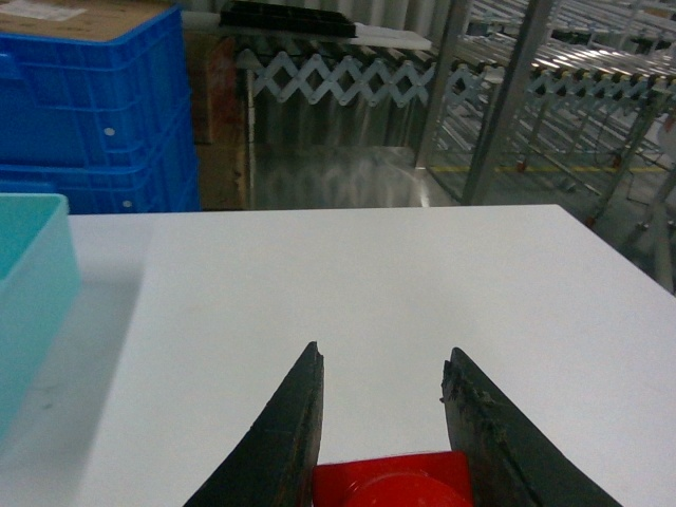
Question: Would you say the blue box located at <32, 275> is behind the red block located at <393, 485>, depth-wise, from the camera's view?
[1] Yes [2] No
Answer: 1

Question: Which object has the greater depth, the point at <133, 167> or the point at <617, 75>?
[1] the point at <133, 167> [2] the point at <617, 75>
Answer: 2

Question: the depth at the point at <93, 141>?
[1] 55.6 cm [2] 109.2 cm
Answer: 1

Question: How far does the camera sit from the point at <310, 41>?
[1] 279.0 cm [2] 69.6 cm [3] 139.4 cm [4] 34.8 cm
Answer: 3

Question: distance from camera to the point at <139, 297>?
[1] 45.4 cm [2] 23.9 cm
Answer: 1

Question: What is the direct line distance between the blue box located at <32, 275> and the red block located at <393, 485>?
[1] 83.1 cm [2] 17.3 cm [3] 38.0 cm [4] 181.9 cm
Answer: 3

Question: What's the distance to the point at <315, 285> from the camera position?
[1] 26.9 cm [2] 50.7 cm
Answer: 2

